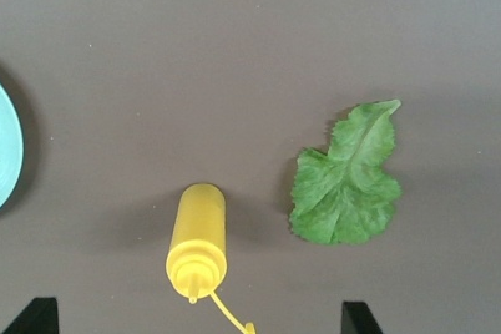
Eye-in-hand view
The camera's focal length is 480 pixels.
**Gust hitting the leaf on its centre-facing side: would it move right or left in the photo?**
right

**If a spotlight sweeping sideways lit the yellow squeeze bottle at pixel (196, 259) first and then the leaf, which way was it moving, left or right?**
right

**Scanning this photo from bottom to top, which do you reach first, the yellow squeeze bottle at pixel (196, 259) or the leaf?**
the yellow squeeze bottle

